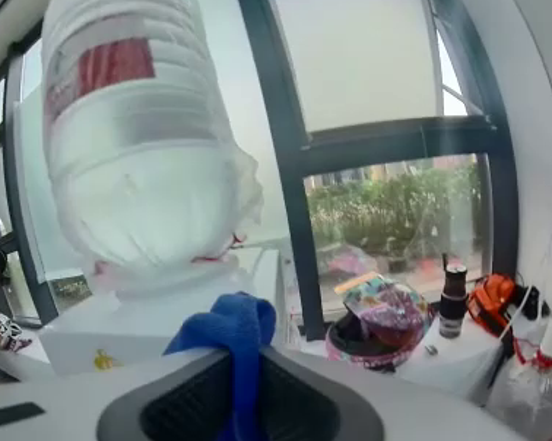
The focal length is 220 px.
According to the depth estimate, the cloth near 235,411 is 84 millimeters from the camera.
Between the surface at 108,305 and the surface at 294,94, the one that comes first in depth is the surface at 108,305.
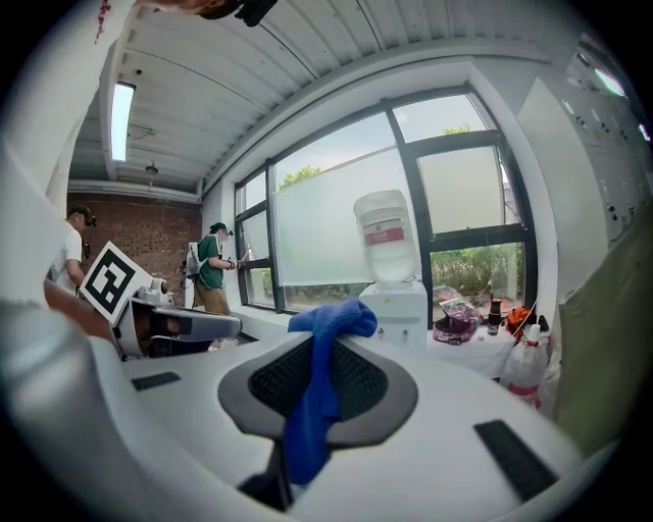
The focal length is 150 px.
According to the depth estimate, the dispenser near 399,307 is 606 millimeters from the camera.
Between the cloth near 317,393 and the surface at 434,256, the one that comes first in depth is the cloth near 317,393.
